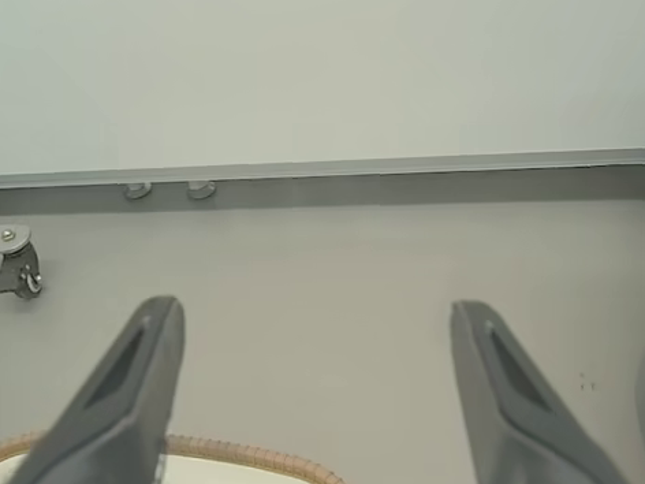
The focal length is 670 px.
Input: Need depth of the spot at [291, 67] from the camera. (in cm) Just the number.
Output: 69.7
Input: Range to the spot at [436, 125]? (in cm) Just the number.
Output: 72.6
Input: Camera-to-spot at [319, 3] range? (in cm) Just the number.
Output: 65.2
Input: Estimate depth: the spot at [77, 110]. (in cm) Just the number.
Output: 76.0
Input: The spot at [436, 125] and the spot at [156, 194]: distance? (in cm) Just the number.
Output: 39.5
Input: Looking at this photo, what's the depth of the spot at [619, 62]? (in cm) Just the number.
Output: 65.9
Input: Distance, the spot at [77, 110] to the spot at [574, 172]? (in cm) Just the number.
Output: 59.2
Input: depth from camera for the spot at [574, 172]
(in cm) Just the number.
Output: 82.6
